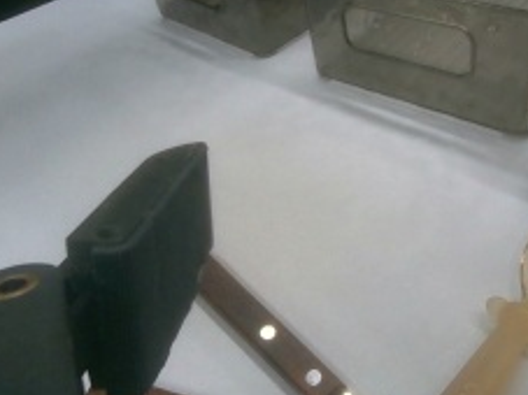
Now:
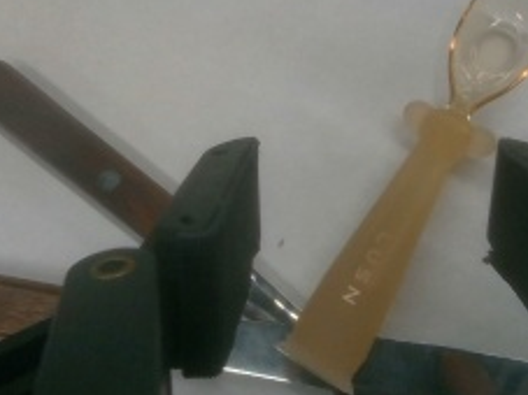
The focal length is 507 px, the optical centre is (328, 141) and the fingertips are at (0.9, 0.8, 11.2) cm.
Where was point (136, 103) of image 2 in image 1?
[287, 285]
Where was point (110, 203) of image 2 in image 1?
[264, 351]
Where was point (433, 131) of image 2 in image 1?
[508, 319]
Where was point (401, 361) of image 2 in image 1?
out of view
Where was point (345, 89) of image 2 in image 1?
[440, 286]
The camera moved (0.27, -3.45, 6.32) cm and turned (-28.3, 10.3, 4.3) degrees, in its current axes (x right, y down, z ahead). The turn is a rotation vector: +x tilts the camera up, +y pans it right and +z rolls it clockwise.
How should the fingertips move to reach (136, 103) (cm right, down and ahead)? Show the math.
In image 1: (287, 285)
Lens distortion: small
Without the rotation = (287, 285) rotated by (28.3, -10.3, -4.3) degrees = (194, 35)
Parallax in y = 35 - 103 = -68 px
Pixels from centre = 35 - 141 = -106 px
Depth = (focal length * move down - pixels from centre * move ahead) / parallax = (507 * (-3.45) - (-106) * 6.32) / (-68) = (-1749.15 - (-669.92)) / (-68) = -1079.23 / (-68) = 15.9 cm
Right of the camera = (x - centre x) * depth / focal length = (136 - 328) * 15.9 / 507 = -6.0 cm
Down from the camera = (y - centre y) * depth / focal length = (103 - 141) * 15.9 / 507 = -1.2 cm
Offset = (right, down, depth) - fingertips = (-6.0, -1.2, 15.9) - (0.9, 0.8, 11.2) = (-6.9, -2.0, 4.7) cm
Would closing now pinch that exact spot? no
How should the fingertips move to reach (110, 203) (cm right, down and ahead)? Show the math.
In image 1: (264, 351)
Lens distortion: small
Without the rotation = (264, 351) rotated by (28.3, -10.3, -4.3) degrees = (181, 99)
Parallax in y = 99 - 203 = -104 px
Pixels from centre = 99 - 141 = -42 px
Depth = (focal length * move down - pixels from centre * move ahead) / parallax = (507 * (-3.45) - (-42) * 6.32) / (-104) = (-1749.15 - (-265.44)) / (-104) = -1483.71 / (-104) = 14.3 cm
Right of the camera = (x - centre x) * depth / focal length = (110 - 328) * 14.3 / 507 = -6.1 cm
Down from the camera = (y - centre y) * depth / focal length = (203 - 141) * 14.3 / 507 = 1.7 cm
Offset = (right, down, depth) - fingertips = (-6.1, 1.7, 14.3) - (0.9, 0.8, 11.2) = (-7.0, 0.9, 3.1) cm
Would closing now pinch that exact spot? no
